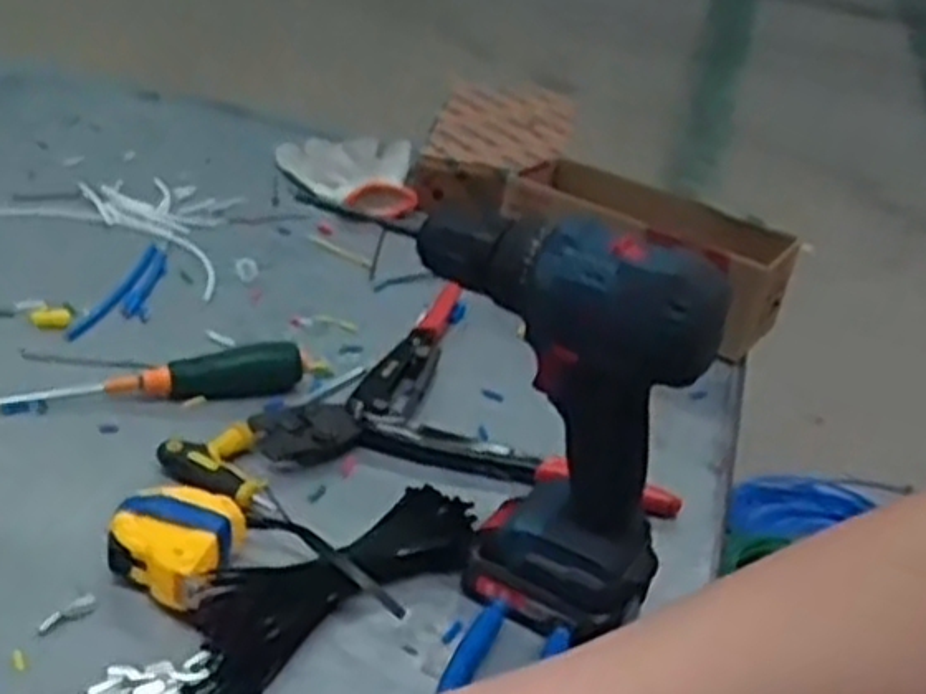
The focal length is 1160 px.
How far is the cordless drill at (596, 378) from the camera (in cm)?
62.1
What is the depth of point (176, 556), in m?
0.608
